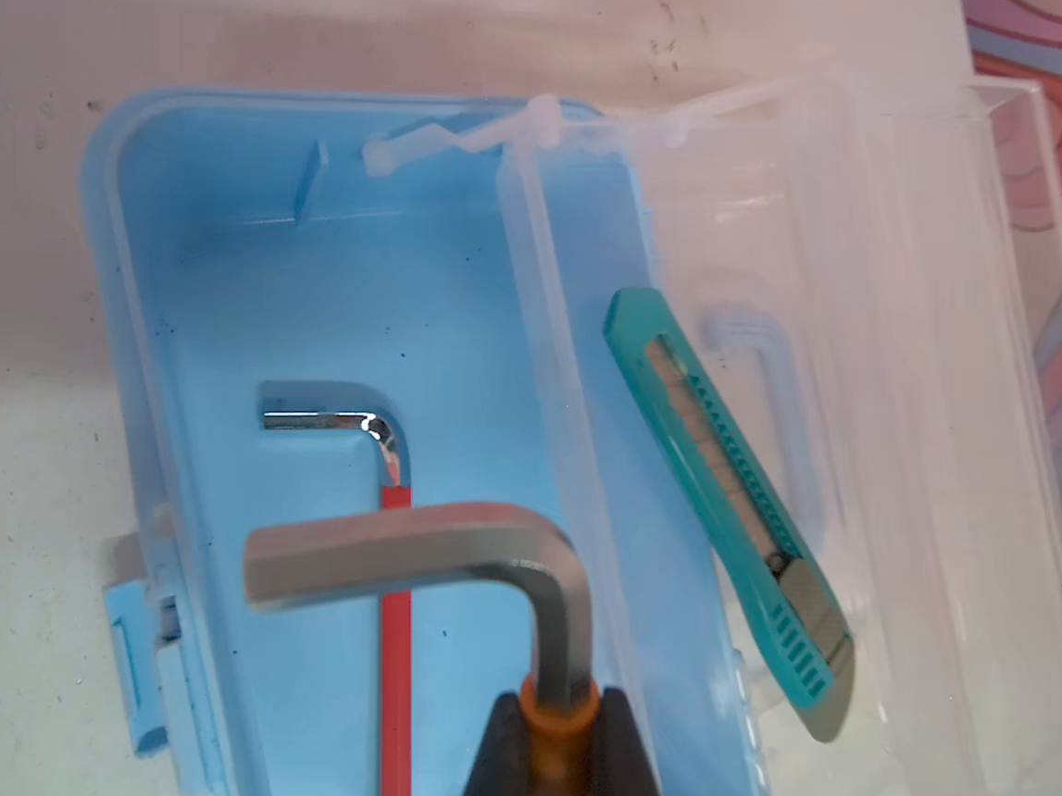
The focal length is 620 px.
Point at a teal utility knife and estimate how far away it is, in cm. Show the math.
Pixel: (795, 619)
Opposite edges: (629, 288), (844, 717)
Size in pixels = sqrt((844 - 629)^2 + (717 - 288)^2) = 480 px
True size ≈ 15.5 cm
Depth = focal length * true size / size in pixels = 620 * 15.5 / 480 = 20.0 cm
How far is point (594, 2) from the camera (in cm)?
30.4
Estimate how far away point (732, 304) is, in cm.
32.7
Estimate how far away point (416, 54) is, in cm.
25.6
